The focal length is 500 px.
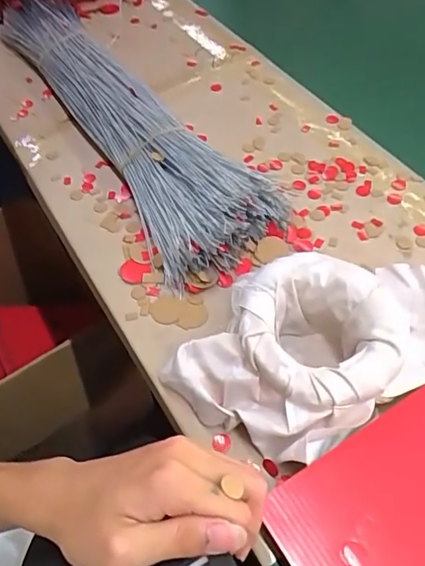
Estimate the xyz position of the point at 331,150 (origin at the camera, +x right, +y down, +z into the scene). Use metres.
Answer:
(0.131, -0.146, 0.558)

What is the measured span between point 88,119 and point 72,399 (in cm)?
43.9

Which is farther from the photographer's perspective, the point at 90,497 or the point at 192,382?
the point at 192,382

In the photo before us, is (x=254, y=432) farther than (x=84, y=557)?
Yes

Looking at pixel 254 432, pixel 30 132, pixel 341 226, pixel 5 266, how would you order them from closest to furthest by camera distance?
1. pixel 254 432
2. pixel 341 226
3. pixel 30 132
4. pixel 5 266

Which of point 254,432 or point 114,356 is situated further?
point 114,356

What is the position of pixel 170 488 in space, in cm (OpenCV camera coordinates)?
(-2.1, 10.5, 25.2)

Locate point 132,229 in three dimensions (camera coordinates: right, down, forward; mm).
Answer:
(-79, -53, 493)

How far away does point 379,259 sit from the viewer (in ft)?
1.55

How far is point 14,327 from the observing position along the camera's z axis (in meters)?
0.96

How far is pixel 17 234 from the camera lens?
98.0cm

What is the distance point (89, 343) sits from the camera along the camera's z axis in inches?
40.63

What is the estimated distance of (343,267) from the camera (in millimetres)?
381

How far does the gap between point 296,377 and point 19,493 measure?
0.18 m

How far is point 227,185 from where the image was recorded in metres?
0.46

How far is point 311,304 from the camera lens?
0.38m

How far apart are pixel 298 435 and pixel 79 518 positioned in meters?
0.15

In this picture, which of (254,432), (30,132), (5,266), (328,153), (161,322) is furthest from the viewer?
(5,266)

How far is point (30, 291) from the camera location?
103.0 centimetres

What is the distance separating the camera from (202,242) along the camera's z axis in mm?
444

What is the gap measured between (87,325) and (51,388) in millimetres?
245

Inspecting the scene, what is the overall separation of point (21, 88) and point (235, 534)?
61.0 centimetres

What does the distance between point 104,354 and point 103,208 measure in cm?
56.7
